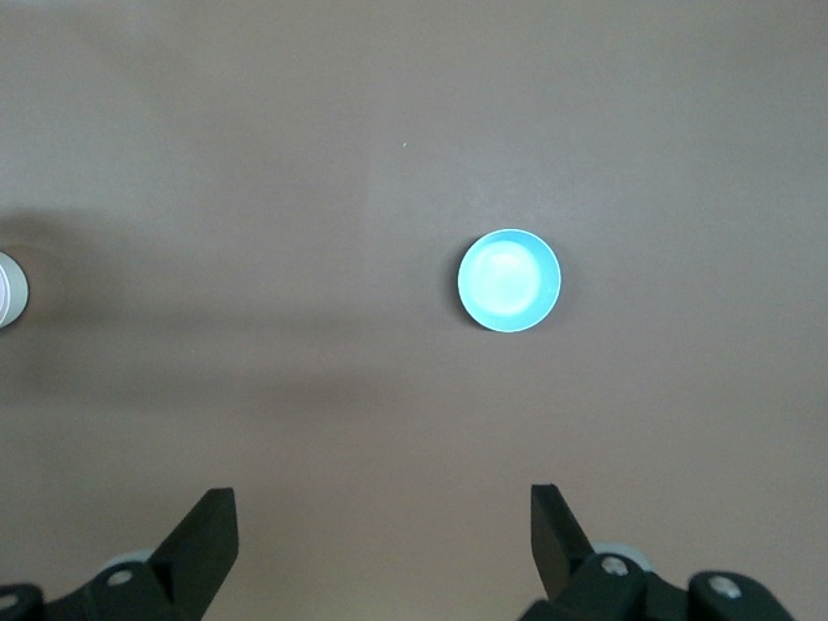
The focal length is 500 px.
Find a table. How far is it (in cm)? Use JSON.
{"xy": [259, 155], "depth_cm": 60.6}
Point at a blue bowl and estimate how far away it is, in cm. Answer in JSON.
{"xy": [511, 280], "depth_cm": 62.5}
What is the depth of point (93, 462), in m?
0.65
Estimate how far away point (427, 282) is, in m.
0.63
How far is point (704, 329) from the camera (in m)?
0.64
